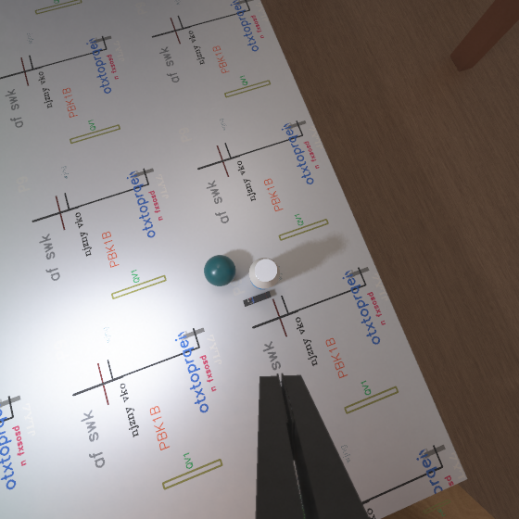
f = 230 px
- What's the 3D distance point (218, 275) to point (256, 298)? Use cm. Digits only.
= 8.6
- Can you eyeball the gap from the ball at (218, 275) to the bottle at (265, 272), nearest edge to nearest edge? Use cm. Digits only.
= 2.6
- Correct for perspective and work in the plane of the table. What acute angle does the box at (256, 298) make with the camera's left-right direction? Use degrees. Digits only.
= 20
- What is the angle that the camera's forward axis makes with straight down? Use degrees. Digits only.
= 9
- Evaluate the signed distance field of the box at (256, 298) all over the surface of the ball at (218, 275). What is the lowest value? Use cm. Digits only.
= 4.1
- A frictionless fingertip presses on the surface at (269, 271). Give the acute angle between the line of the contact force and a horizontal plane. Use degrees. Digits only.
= 90
